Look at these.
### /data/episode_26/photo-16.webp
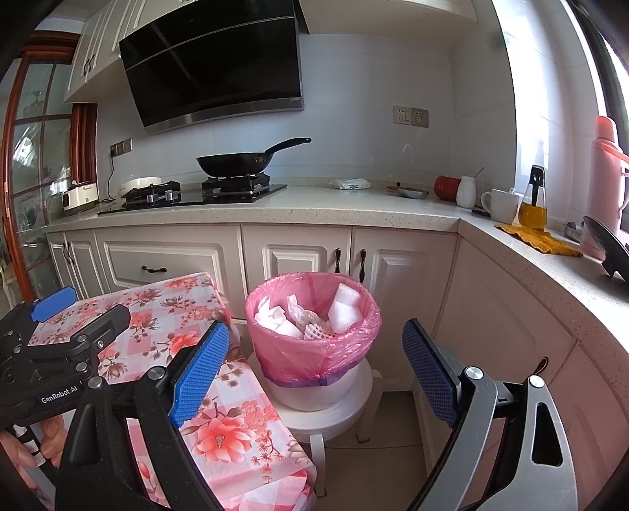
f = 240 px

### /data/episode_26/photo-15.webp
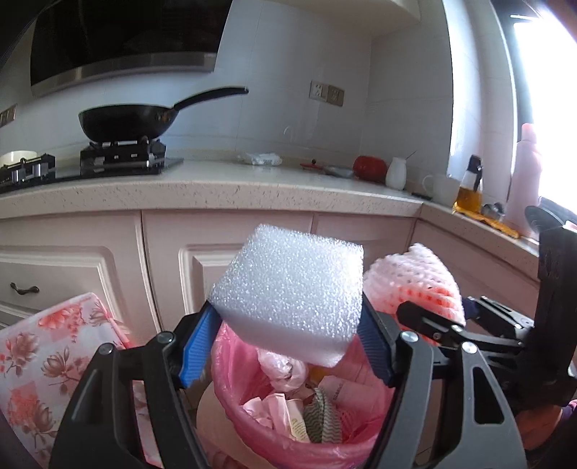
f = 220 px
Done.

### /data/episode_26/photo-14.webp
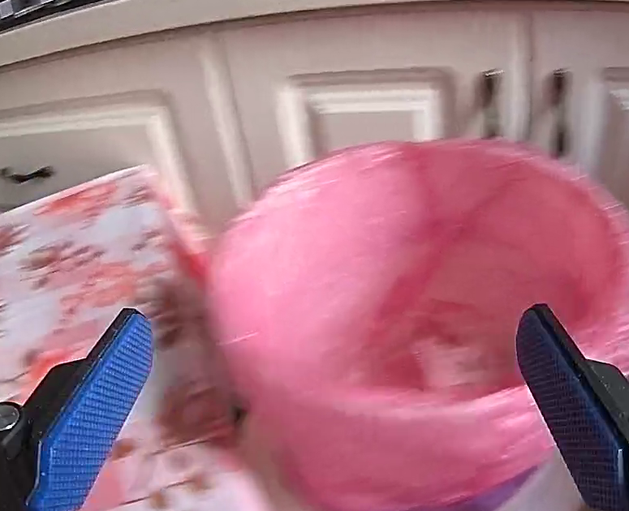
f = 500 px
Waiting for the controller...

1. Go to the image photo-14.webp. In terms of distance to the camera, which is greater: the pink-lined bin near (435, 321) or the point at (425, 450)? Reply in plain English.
The pink-lined bin near (435, 321) is the more distant one.
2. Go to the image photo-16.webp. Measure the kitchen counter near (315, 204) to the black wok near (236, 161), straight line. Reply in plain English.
Estimated: 36.3 cm.
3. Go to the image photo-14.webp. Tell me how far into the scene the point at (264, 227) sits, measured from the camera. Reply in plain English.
I'd say 31.5 cm.
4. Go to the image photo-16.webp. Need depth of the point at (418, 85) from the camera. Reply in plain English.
It's 86.0 cm away.
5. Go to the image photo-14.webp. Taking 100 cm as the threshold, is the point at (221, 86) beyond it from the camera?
No
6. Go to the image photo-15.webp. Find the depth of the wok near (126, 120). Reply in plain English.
It's roughly 35.4 cm from the lens.
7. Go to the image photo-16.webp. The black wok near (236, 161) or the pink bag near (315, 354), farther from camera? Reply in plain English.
The black wok is more distant.
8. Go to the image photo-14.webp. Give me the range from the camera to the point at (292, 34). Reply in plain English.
The depth is 42.5 cm.
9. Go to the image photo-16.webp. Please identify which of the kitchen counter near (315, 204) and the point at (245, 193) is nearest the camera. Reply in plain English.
The kitchen counter near (315, 204) sits closer.
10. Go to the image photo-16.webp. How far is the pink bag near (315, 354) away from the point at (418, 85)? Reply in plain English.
Estimated: 120.4 cm.
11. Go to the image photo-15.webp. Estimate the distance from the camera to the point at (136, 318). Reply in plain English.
It's about 34.0 cm away.
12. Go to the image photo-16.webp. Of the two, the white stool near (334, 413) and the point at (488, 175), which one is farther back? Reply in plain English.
the point at (488, 175)
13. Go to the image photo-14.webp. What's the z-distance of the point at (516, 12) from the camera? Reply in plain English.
It's roughly 35.9 cm from the lens.
